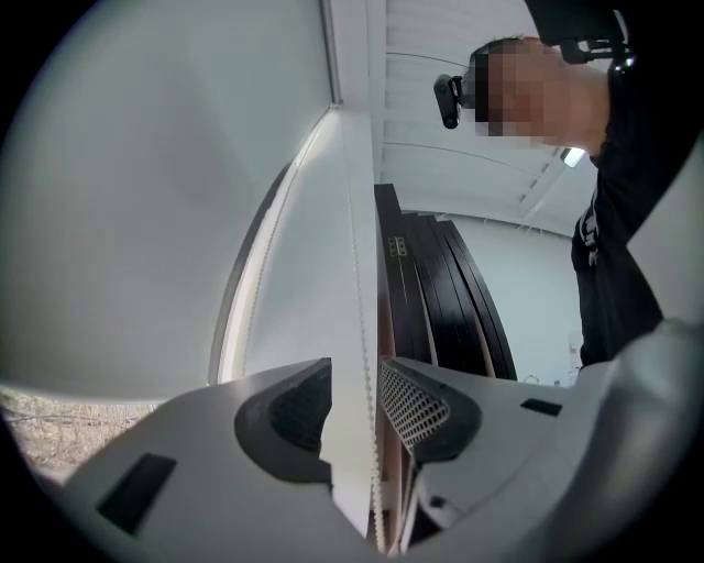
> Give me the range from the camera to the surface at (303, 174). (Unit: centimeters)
~40.2cm
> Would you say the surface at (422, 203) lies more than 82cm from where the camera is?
Yes
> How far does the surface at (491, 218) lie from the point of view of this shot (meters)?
~1.548m
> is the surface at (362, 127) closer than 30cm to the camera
No
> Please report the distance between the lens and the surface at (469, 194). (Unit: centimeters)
~136.9cm
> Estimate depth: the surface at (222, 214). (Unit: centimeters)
~21.3cm
